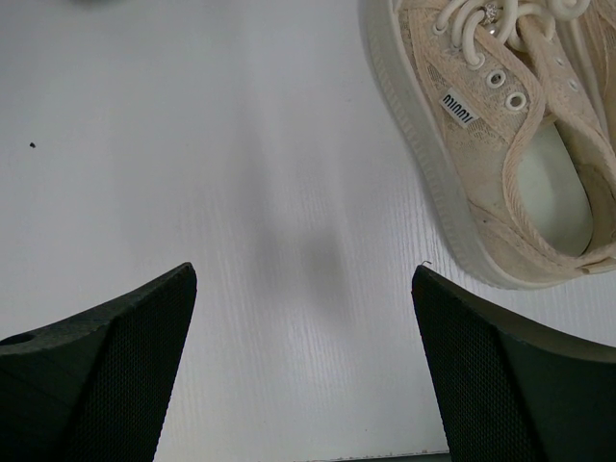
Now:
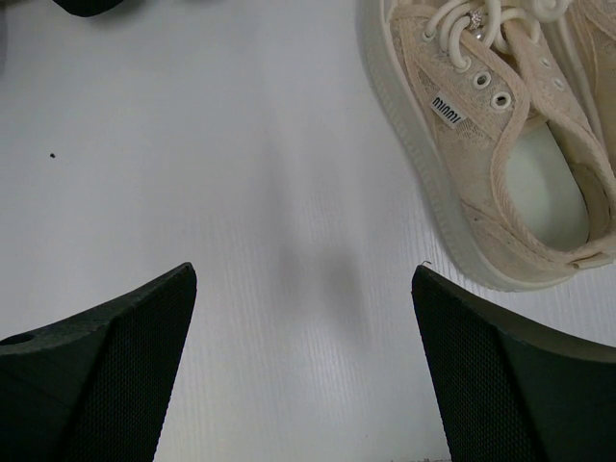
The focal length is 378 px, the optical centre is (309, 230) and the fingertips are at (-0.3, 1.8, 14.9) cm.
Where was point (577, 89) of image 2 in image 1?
[587, 88]
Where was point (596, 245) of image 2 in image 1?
[606, 251]
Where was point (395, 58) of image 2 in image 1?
[402, 50]
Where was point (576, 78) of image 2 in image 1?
[584, 76]
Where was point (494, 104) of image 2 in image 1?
[508, 105]
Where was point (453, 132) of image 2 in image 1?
[464, 131]
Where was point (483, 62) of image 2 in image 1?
[498, 60]
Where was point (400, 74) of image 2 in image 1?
[408, 68]
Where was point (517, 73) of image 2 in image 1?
[533, 73]
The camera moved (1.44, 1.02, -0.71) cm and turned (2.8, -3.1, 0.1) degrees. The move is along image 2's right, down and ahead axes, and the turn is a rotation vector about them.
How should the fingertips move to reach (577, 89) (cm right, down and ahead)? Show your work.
In image 1: (587, 88)
Lens distortion: small
Without the rotation = (587, 88) rotated by (-2.8, 3.1, -0.1) degrees = (614, 103)
Shift in x = 614 - 577 = 37 px
Pixels from centre = 614 - 309 = 305 px
Depth = (focal length * move right - pixels from centre * move ahead) / shift = (378 * 1.44 - 305 * (-0.71)) / 37 = (544.32 - (-216.55)) / 37 = 760.87 / 37 = 20.6 cm
Right of the camera ~ 14.8 cm
Down from the camera ~ -7.8 cm
From the fingertips = (right, down, depth) - fingertips = (14.8, -7.8, 20.6) - (-0.3, 1.8, 14.9) = (15.1, -9.6, 5.7) cm
Between the fingers? no
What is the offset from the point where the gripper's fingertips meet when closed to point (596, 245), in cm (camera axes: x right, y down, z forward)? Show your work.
In image 1: (606, 251)
Lens distortion: small
Without the rotation = (606, 251) rotated by (-2.8, 3.1, -0.1) degrees = (642, 270)
Shift in x = 642 - 596 = 46 px
Pixels from centre = 642 - 309 = 333 px
Depth = (focal length * move right - pixels from centre * move ahead) / shift = (378 * 1.44 - 333 * (-0.71)) / 46 = (544.32 - (-236.43)) / 46 = 780.75 / 46 = 17.0 cm
Right of the camera ~ 13.1 cm
Down from the camera ~ 0.7 cm
From the fingertips = (right, down, depth) - fingertips = (13.1, 0.7, 17.0) - (-0.3, 1.8, 14.9) = (13.4, -1.1, 2.1) cm
Between the fingers? no
